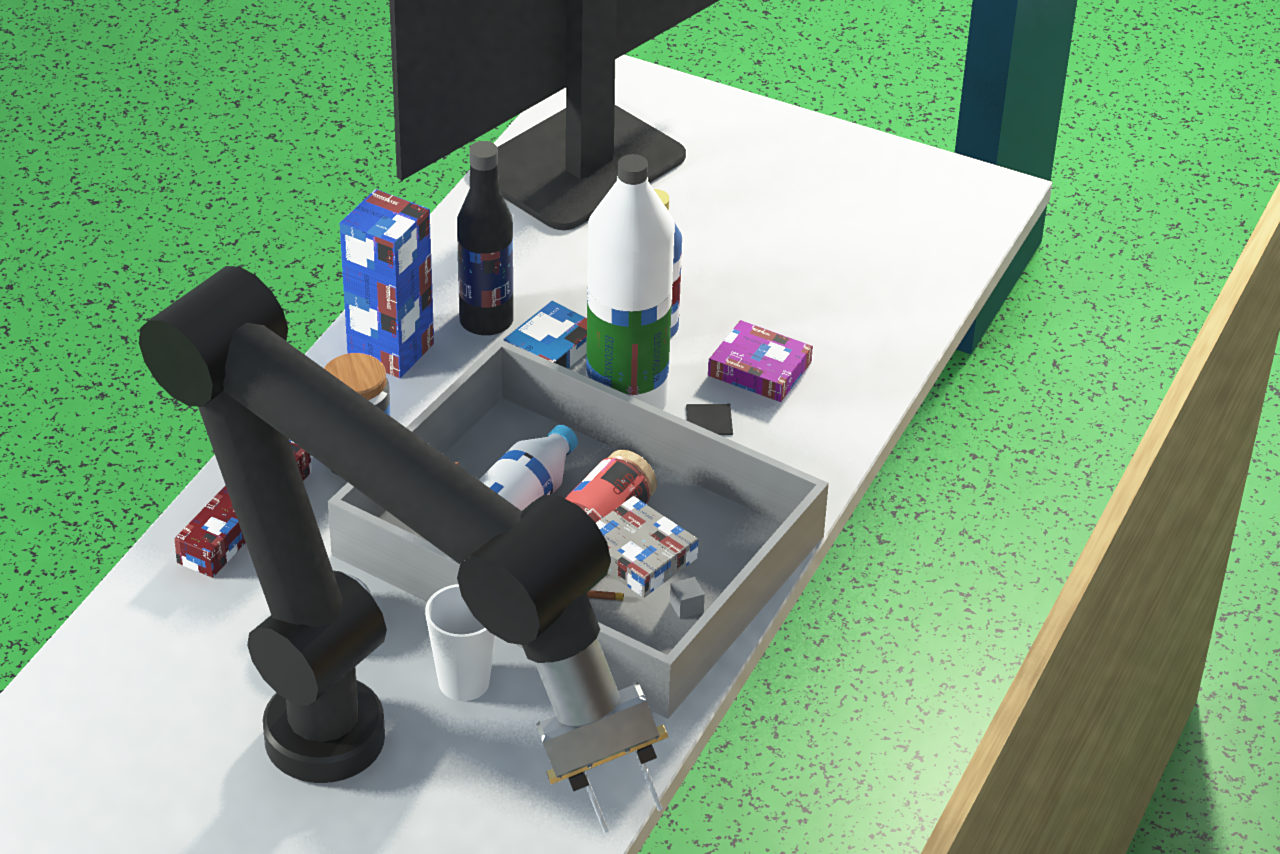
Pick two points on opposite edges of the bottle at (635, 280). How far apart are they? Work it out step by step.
Actual size ≈ 8.5 cm
Edges: (588, 279), (671, 282)
Size in the image = √((671 − 588)² + (282 − 279)²) = 83 px
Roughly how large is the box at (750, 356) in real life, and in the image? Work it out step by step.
Actual size ≈ 9.5 cm
Edges: (719, 346), (801, 375)
Size in the image = √((801 − 719)² + (375 − 346)²) = 87 px
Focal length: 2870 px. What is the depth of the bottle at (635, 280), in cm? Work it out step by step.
Distance = focal length × actual size / size in the image = 2870 × 8.5 / 83 = 293.9 cm
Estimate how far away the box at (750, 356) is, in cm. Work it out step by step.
Distance = focal length × actual size / size in the image = 2870 × 9.5 / 87 = 313.4 cm
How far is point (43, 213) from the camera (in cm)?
452.8
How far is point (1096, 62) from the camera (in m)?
4.905
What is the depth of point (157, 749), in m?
2.692
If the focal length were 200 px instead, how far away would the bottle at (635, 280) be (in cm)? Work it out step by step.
Distance = focal length × actual size / size in the image = 200 × 8.5 / 83 = 20.5 cm
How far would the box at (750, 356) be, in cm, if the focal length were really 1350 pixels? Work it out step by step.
Distance = focal length × actual size / size in the image = 1350 × 9.5 / 87 = 147.4 cm
